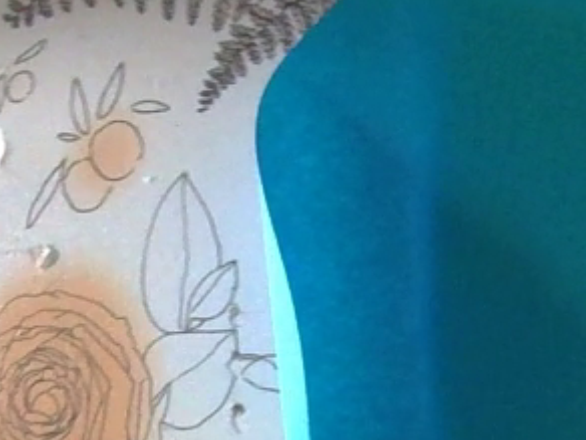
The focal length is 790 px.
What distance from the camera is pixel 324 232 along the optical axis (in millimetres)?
121

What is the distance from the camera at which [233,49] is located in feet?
0.44

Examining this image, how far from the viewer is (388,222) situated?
118 mm

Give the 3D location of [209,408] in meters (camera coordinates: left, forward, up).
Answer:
(0.013, 0.121, -0.029)

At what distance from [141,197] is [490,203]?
57mm

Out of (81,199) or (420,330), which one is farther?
(81,199)

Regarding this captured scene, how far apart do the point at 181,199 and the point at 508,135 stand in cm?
5.3

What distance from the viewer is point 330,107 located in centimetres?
12.5

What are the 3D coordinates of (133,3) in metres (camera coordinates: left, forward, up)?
(0.028, 0.141, 0.038)

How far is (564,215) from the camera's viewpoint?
0.11 meters

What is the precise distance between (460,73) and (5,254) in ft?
0.27

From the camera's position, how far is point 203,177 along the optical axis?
0.426ft

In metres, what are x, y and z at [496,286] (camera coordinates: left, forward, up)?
(-0.029, 0.111, -0.009)

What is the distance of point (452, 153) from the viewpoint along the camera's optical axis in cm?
11.6

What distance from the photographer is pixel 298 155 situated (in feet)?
0.41

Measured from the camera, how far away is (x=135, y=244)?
5.15 inches

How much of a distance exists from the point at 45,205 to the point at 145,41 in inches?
1.33

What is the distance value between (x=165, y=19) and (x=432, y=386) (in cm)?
7.7

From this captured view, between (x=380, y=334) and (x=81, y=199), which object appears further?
(x=81, y=199)

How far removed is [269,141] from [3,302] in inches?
2.16
